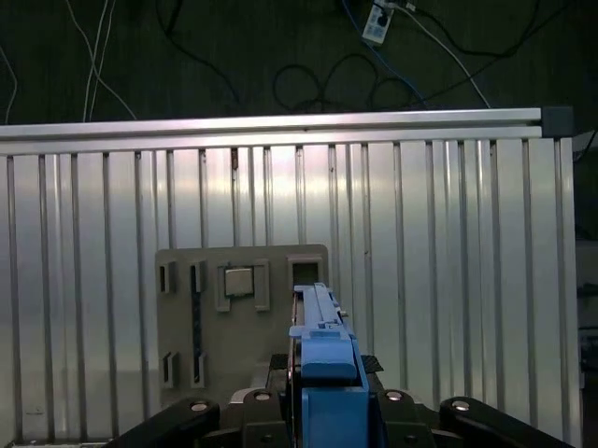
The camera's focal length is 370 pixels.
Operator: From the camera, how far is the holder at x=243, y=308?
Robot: The depth is 44.5 cm.
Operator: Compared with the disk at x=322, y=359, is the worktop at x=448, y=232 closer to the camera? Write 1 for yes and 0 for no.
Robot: 0
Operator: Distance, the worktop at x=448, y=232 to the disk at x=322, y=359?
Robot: That's roughly 38.0 cm.
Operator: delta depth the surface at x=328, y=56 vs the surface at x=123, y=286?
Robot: 82.7 cm farther.
